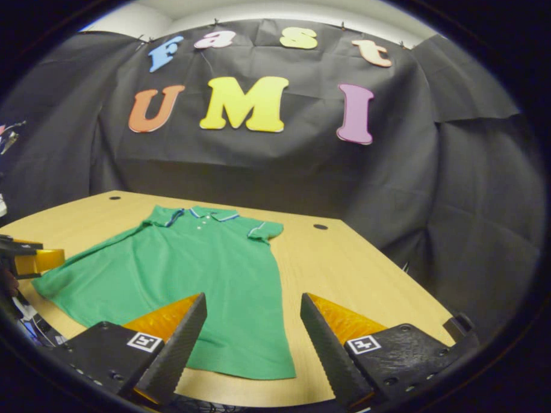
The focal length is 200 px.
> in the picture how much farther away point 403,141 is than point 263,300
From the camera, point 403,141 is more distant than point 263,300 by 0.402 m.
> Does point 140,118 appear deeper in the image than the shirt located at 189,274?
yes
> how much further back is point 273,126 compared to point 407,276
How much farther point 273,126 is than point 407,276 from the camera: 0.347 m.
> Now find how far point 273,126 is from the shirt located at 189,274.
The estimated distance from point 273,126 to the shirt located at 189,274 is 0.663 m.
